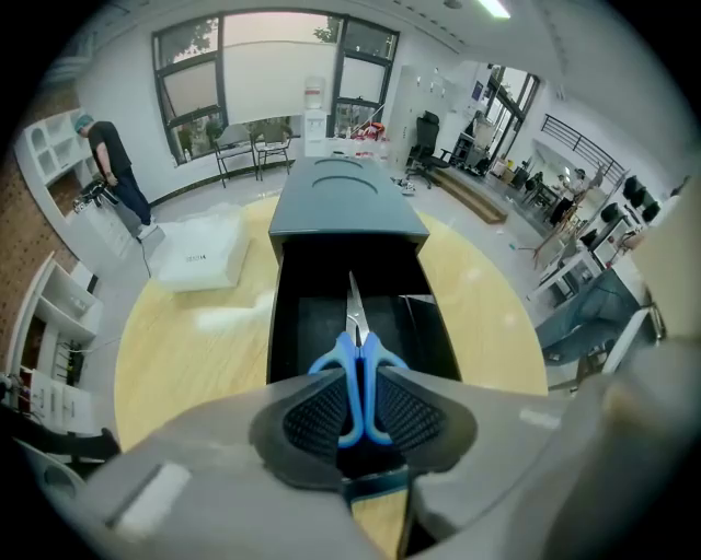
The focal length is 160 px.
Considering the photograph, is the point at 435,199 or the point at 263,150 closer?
the point at 263,150

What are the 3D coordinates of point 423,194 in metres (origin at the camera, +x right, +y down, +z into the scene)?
(0.983, -1.290, 2.082)

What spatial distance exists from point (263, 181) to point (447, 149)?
3211 millimetres

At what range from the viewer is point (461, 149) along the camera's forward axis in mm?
2792

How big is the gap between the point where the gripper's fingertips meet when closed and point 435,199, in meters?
2.575

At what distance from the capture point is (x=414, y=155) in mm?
2210

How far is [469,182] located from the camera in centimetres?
233.3

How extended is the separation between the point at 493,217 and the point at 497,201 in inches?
19.08

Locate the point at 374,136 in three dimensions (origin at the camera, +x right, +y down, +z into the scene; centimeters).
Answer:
(34.0, -255.2, 226.2)

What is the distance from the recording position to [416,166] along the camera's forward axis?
2511mm

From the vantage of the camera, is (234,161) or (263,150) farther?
(234,161)

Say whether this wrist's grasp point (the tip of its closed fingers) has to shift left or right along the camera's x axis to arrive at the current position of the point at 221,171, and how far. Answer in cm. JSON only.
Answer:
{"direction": "left", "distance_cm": 189.2}

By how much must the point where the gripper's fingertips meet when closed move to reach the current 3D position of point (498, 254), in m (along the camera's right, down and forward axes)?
(1.718, -0.415, 1.477)

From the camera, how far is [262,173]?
1.915 m

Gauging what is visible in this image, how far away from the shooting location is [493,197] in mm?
2115

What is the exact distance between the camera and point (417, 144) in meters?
2.041

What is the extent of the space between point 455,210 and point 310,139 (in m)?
2.191

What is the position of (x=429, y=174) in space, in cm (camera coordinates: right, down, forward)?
(140.0, -204.4, 257.4)

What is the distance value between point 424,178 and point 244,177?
113.57 inches

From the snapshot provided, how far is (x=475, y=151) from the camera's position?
2.657 m

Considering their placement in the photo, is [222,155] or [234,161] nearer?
[222,155]

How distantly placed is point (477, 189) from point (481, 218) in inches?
27.56

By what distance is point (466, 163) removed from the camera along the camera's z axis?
9.350 feet

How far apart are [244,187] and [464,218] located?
9.430 feet
